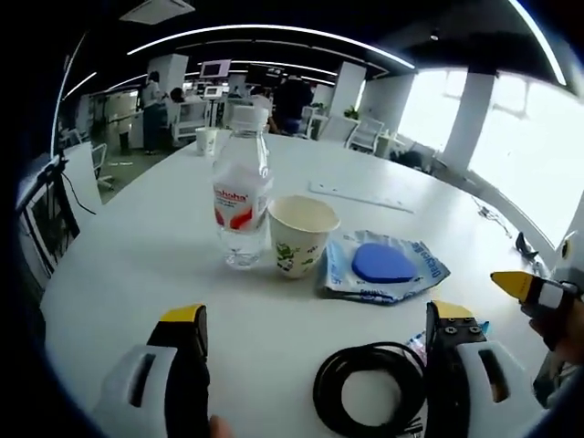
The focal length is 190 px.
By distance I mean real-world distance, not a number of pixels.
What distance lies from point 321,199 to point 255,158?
26.8cm

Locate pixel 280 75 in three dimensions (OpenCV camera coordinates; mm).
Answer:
(-460, -2379, 2378)

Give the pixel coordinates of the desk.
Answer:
(137, 265)

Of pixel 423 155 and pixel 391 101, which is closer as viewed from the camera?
pixel 423 155

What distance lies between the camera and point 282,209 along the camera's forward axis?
0.219m

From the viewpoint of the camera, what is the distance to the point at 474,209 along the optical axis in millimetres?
776

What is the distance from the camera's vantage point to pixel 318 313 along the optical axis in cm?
19.6

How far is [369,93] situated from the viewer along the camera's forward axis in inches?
180.85

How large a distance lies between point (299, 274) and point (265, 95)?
2636 millimetres

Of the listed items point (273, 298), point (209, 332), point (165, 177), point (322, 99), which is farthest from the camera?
point (322, 99)

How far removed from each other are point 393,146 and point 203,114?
115.91 inches

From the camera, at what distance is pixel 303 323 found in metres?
0.183

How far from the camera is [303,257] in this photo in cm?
20.2

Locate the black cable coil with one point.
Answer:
[370, 399]

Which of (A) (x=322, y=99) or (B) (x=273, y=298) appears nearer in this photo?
(B) (x=273, y=298)

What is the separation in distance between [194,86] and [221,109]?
2.373ft

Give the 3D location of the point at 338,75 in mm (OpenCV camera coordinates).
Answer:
(767, -3876, 3874)

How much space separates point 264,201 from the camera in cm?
17.9

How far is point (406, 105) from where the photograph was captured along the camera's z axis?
322.6 cm
